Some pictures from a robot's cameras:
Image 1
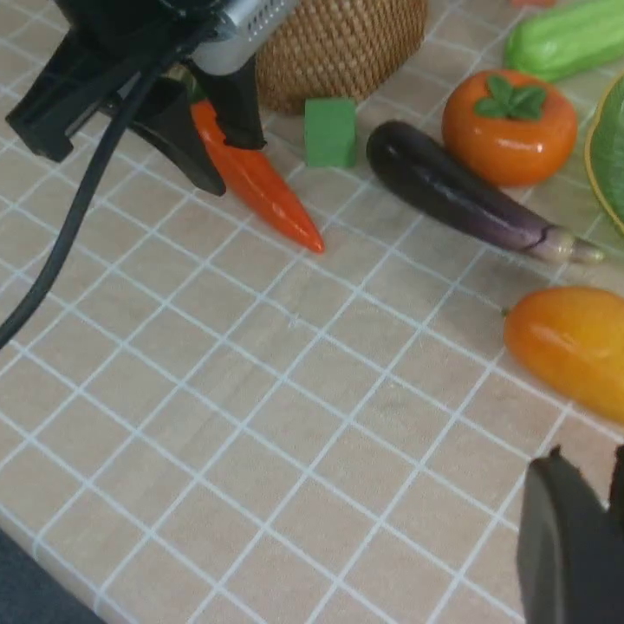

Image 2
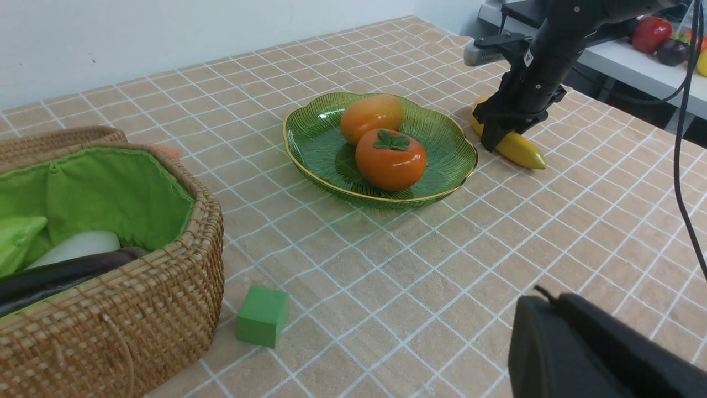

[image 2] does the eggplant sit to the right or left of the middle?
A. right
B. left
B
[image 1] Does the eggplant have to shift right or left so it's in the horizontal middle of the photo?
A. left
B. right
A
